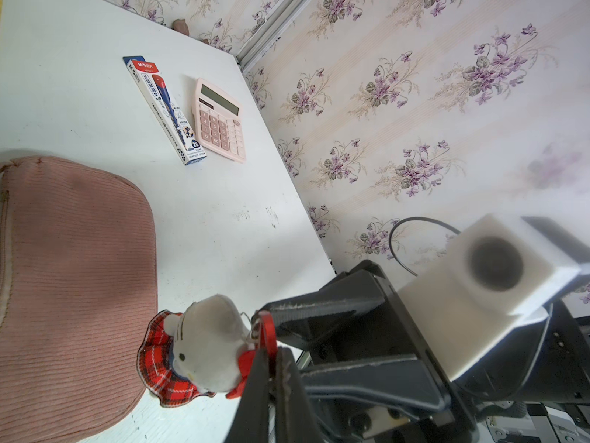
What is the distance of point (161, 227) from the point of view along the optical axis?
0.35 m

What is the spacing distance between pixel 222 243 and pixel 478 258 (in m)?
0.38

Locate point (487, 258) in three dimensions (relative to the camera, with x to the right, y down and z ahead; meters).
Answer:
(0.085, 0.015, 0.118)

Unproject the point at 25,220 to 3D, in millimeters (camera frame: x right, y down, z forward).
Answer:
(-253, -1, 212)

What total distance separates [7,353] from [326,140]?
0.73 m

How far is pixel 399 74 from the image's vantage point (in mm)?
637

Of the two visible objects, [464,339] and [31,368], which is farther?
[31,368]

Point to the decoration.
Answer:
(208, 344)

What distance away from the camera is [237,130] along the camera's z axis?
21.20 inches

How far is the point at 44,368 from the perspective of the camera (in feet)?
0.60

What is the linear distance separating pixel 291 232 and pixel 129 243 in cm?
39.1

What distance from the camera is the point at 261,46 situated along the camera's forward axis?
2.442ft

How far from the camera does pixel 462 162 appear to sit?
62.7 cm

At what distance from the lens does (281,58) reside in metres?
0.75

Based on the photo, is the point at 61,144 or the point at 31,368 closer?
the point at 31,368

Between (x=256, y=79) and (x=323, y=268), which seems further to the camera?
(x=256, y=79)

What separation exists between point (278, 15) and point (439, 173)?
1.952ft

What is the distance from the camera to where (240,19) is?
0.65 m
